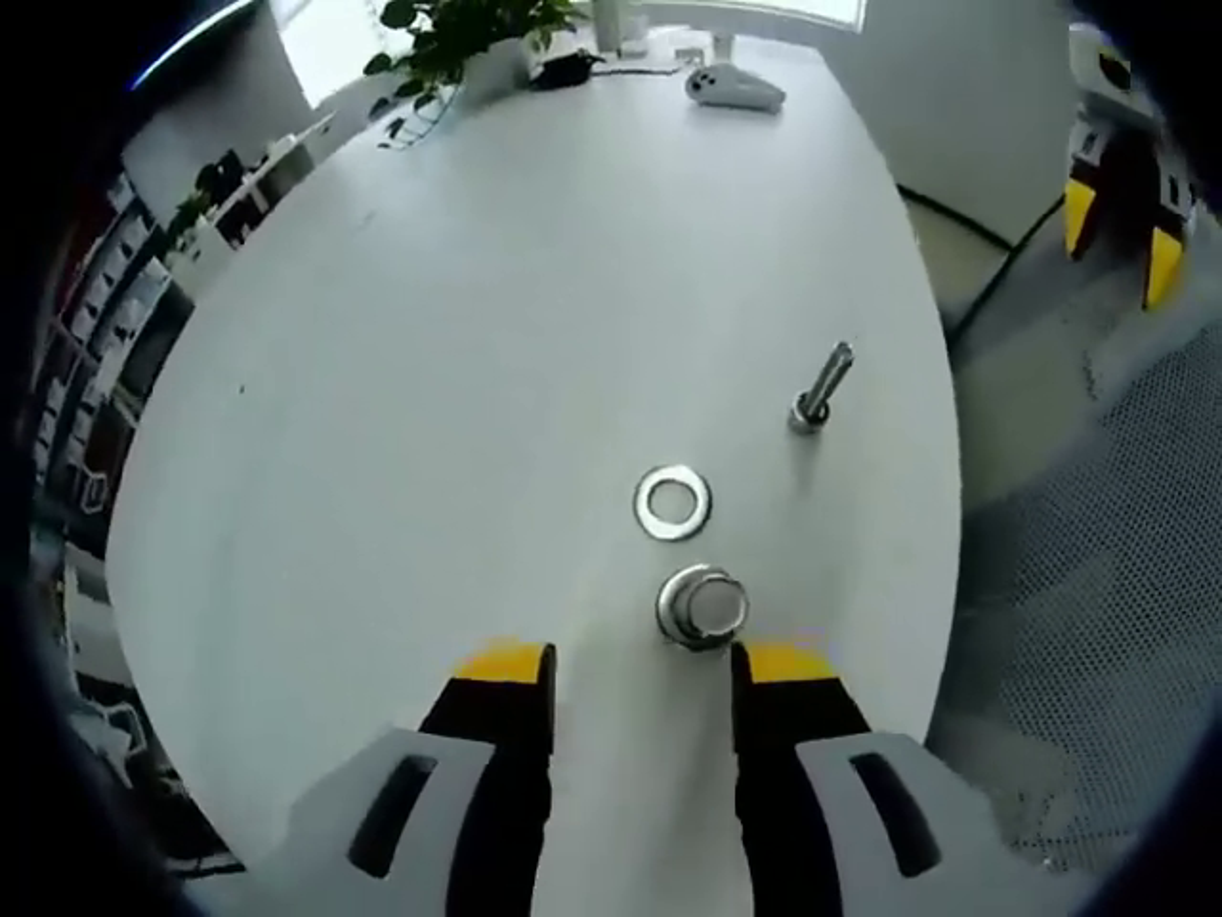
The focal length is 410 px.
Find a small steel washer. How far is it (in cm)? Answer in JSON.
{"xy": [680, 476], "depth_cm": 19.7}
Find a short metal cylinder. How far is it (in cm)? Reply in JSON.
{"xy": [701, 600], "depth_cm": 11.4}
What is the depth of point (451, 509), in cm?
20.0
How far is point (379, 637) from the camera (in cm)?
17.6
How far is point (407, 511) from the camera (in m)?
0.202
